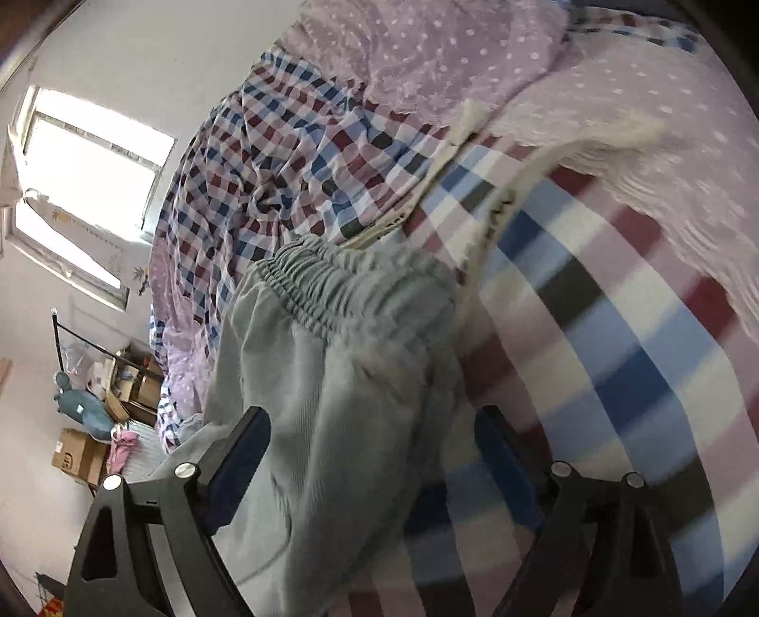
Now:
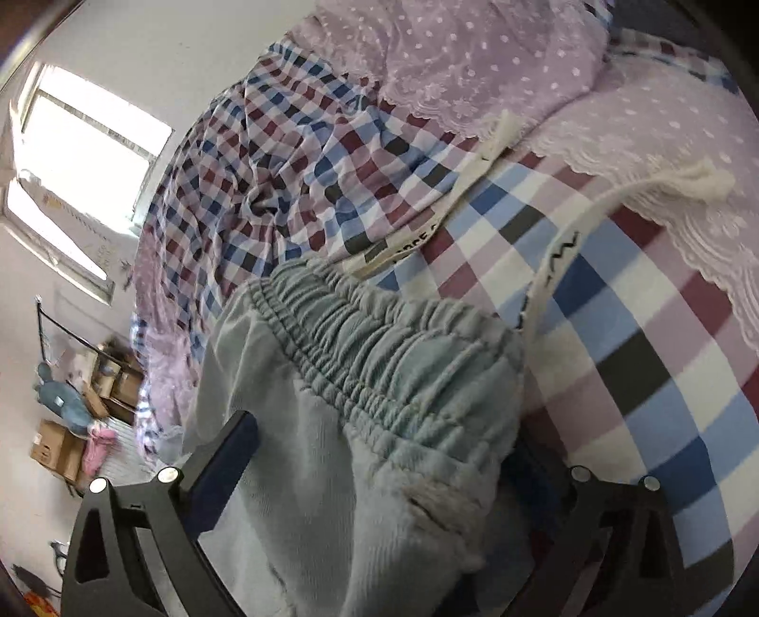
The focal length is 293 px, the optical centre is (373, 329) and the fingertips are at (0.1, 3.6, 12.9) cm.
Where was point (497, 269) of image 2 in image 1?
[458, 234]
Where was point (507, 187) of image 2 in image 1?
[469, 166]
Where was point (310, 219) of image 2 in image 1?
[310, 212]
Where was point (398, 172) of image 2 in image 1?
[384, 164]
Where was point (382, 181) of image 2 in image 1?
[371, 173]
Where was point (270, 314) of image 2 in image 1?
[274, 282]
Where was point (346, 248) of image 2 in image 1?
[342, 233]
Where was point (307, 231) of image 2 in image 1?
[309, 223]
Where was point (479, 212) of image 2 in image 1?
[447, 190]
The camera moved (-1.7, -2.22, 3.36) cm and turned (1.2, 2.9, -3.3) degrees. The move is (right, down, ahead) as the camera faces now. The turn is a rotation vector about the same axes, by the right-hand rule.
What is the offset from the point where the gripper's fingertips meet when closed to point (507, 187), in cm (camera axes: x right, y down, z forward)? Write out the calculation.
Same point in image 1: (469, 166)
Lens distortion: too large to triangulate
Depth by eye: about 15.7 cm
Right of the camera: about 8.6 cm
Down from the camera: about -9.1 cm
Offset = (right, down, depth) - fingertips = (8.6, -9.1, 15.7) - (0.1, 3.6, 12.9) = (8.5, -12.7, 2.8) cm
Is that point where the fingertips would close? no
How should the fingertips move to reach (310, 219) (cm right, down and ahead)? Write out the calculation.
Same point in image 1: (310, 212)
Lens distortion: small
Without the rotation = (310, 212) rotated by (-1.2, -2.9, 3.3) degrees = (302, 214)
Shift in x = 302 - 310 = -8 px, too small to triangulate
Depth by eye: about 32.6 cm
Right of the camera: about -7.6 cm
Down from the camera: about -13.1 cm
Offset = (right, down, depth) - fingertips = (-7.6, -13.1, 32.6) - (0.1, 3.6, 12.9) = (-7.7, -16.7, 19.7) cm
Is that point where the fingertips would close? no
